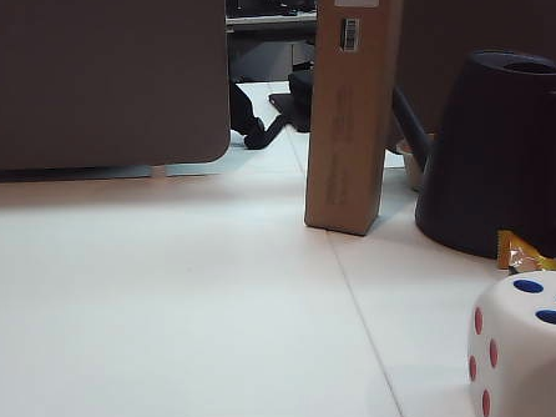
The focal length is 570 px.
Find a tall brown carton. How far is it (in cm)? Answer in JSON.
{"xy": [355, 85], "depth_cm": 54.4}
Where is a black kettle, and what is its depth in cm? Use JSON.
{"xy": [505, 154], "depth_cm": 52.0}
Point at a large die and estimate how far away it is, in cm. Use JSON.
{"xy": [549, 366], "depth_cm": 28.8}
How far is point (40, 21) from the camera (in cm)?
68.0
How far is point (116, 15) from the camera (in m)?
0.679
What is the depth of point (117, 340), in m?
0.436
